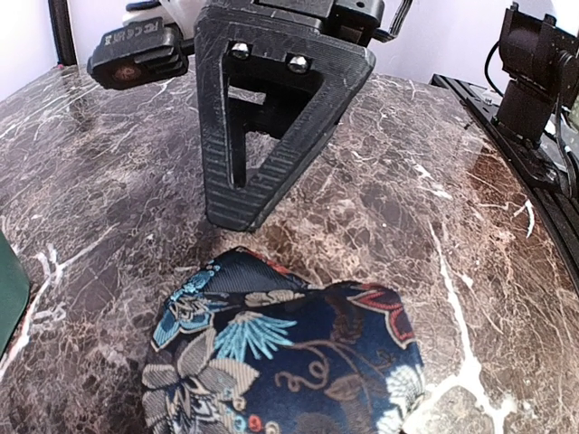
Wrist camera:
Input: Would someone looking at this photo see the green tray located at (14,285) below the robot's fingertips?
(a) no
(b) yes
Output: a
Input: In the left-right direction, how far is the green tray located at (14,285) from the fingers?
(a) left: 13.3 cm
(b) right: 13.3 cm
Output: a
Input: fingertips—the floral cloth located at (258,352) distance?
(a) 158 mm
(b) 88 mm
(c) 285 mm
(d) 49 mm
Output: d
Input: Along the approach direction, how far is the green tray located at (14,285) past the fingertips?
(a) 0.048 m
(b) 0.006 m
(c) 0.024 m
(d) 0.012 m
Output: c
